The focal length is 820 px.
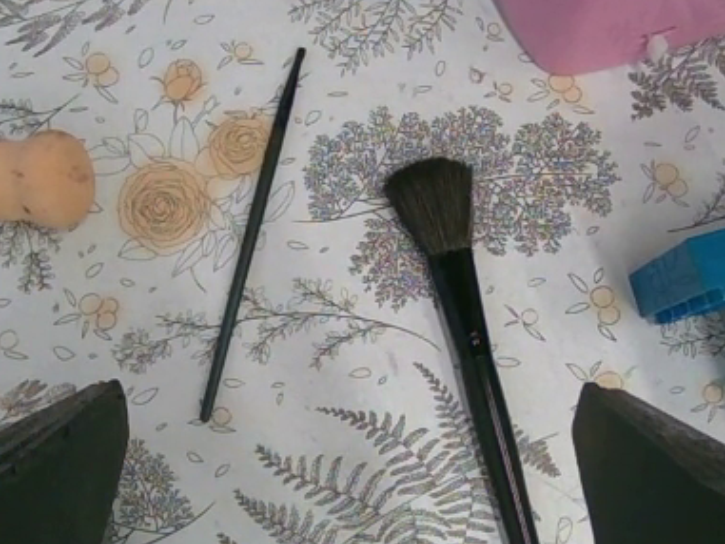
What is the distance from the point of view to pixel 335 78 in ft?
1.18

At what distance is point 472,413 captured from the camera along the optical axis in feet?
1.06

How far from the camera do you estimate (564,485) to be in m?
0.32

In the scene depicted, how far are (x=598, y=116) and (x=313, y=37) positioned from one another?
12.9 centimetres

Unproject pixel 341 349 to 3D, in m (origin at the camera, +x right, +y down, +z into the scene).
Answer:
(-0.009, 0.032, 0.333)

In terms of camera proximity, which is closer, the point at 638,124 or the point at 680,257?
the point at 680,257

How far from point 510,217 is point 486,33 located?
0.09m

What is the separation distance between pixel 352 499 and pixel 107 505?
191 millimetres

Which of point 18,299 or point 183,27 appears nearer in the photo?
point 18,299

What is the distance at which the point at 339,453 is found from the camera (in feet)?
1.06

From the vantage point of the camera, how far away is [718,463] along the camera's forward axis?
0.10 m

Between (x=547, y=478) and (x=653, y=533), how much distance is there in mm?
221

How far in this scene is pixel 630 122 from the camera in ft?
1.16

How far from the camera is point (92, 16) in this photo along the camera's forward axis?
0.37m

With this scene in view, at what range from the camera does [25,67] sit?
0.36 m

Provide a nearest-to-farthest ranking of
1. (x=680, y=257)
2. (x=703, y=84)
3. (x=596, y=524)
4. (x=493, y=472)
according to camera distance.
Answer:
(x=596, y=524) < (x=680, y=257) < (x=493, y=472) < (x=703, y=84)

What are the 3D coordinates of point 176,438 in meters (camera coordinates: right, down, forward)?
(-0.075, 0.067, 0.325)

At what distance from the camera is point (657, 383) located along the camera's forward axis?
1.083 ft

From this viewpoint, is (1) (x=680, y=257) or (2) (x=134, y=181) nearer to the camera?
(1) (x=680, y=257)

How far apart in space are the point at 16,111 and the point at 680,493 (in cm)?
33.3

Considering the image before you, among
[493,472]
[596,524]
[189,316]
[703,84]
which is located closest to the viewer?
[596,524]

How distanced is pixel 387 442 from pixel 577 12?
182 millimetres

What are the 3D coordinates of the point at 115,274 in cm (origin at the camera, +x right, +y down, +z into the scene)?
(-10.3, 0.1, 34.0)
